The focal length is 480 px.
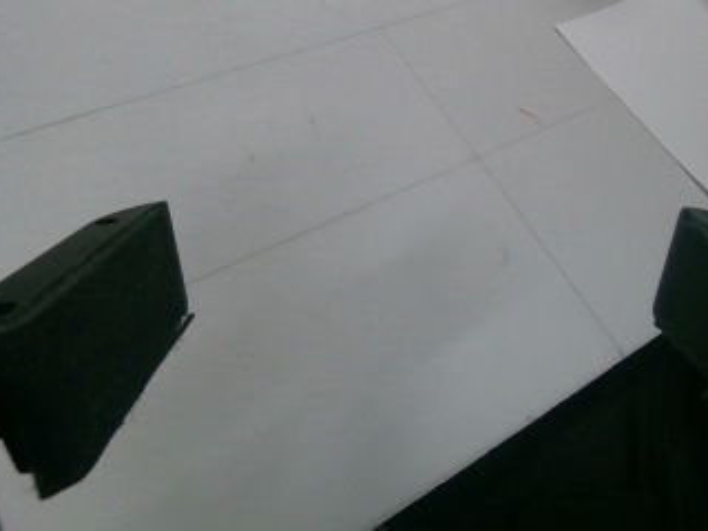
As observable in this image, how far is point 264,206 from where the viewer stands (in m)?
0.203

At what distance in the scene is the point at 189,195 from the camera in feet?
0.661

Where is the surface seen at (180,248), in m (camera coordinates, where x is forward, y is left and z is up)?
(0.192, 0.067, 0.006)

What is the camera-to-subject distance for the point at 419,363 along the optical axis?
18.0cm

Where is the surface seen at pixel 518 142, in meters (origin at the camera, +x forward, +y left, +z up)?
(0.228, -0.080, 0.060)

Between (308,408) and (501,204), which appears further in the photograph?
(501,204)

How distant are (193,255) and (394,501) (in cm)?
11.7

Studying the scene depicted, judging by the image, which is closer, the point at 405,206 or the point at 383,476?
the point at 383,476

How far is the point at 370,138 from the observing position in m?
0.222

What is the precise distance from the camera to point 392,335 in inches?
7.23

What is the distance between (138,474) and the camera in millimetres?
158

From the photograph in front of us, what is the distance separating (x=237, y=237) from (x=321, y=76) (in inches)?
3.73

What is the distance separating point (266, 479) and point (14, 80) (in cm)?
19.9

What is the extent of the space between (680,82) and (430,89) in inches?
5.76

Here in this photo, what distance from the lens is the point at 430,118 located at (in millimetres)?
230

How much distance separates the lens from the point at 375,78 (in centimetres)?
23.7

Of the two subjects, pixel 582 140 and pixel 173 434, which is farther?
pixel 582 140

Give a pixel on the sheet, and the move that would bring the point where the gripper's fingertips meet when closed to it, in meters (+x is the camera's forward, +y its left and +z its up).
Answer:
(702, 94), offset (0.146, -0.182, 0.091)
